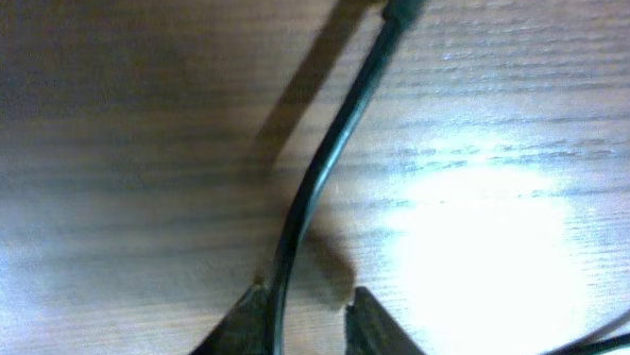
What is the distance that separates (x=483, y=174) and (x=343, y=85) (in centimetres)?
4.3

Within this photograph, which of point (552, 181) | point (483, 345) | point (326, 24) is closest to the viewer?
point (326, 24)

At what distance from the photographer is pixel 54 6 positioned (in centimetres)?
6.4

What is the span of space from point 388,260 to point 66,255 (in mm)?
85

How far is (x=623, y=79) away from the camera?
81 mm

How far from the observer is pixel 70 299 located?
9.3 cm

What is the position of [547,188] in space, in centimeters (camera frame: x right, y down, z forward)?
(6.2, 0.3, 9.1)

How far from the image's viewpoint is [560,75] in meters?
0.079

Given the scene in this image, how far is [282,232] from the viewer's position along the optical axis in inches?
3.35

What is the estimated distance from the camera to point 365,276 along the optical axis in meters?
0.098

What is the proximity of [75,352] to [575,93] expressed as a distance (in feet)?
0.498

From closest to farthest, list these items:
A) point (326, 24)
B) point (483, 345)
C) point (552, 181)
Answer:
1. point (326, 24)
2. point (552, 181)
3. point (483, 345)

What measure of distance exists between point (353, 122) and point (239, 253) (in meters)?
0.046

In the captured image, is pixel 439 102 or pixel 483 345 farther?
pixel 483 345

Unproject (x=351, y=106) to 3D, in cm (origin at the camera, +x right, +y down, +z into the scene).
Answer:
(0.8, -1.5, 7.4)

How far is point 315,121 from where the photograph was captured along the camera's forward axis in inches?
3.08

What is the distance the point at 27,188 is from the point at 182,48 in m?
0.050

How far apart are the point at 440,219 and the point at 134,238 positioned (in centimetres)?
8.0

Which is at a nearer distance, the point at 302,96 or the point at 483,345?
the point at 302,96

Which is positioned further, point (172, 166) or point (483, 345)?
point (483, 345)

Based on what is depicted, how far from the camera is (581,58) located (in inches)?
3.06

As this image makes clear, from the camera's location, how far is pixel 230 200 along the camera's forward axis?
85 mm

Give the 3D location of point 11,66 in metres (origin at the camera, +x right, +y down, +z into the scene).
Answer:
(-0.061, -0.022, 0.068)
